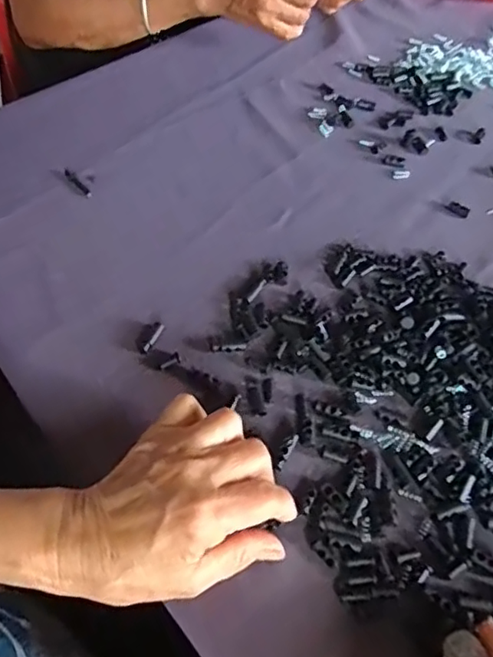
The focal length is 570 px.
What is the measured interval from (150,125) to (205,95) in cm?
7.3

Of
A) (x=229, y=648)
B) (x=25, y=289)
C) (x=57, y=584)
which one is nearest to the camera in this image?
(x=57, y=584)

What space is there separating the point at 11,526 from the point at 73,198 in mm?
272

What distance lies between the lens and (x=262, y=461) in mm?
327

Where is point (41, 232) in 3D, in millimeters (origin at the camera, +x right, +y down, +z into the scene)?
(-169, -79, 450)

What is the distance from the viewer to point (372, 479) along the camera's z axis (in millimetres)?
374

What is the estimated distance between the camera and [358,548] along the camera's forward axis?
0.35 m

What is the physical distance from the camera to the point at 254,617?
13.11 inches

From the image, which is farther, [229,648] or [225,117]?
[225,117]

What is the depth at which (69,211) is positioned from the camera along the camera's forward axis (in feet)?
1.51

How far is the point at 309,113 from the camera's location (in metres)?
0.56

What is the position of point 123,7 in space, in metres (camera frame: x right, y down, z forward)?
(-0.129, -0.339, 0.556)

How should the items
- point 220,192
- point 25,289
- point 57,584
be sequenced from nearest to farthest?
point 57,584, point 25,289, point 220,192

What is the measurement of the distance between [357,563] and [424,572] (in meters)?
0.04

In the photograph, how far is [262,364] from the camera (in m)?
0.41

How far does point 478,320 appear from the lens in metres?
0.44

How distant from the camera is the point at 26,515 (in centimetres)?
30.0

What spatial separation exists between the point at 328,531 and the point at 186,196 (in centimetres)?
28.4

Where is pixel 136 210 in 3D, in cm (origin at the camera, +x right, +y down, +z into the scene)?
(-9.5, -10.2, 47.4)

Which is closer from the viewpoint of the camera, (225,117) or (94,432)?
(94,432)

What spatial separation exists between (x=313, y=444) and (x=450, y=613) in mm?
109

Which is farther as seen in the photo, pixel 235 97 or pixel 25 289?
pixel 235 97

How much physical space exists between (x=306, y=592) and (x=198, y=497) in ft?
0.31
